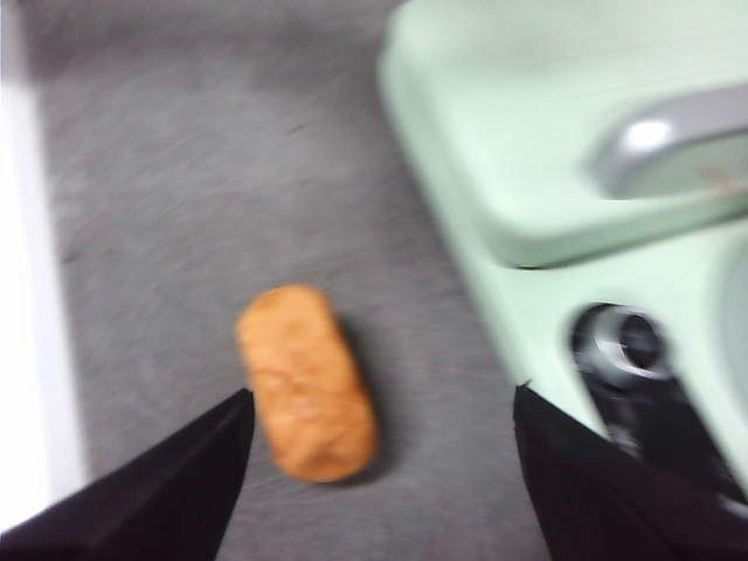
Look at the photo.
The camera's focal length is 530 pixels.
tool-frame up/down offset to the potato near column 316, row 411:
down 2.6 in
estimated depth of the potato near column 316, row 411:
9.2 in
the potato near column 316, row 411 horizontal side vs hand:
left
